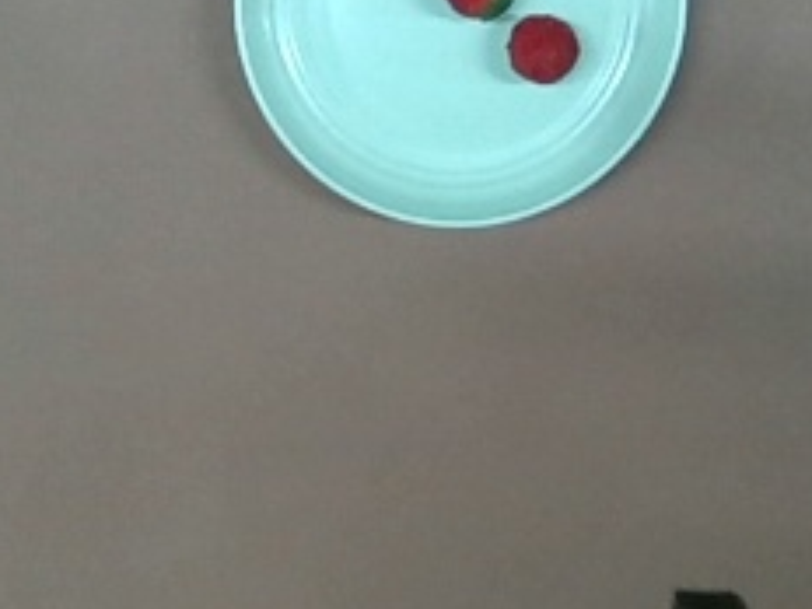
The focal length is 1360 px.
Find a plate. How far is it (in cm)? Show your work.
Position in the image: (369, 89)
Endpoints: (236, 3), (687, 3)
Size in the image = 687 − 236 = 451 px
True size ≈ 19.9 cm
Depth = focal length × true size ÷ size in the image = 1360 × 19.9 ÷ 451 = 60.0 cm
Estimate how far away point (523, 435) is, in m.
0.660
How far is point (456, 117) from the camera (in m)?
0.627
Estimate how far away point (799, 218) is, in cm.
63.9
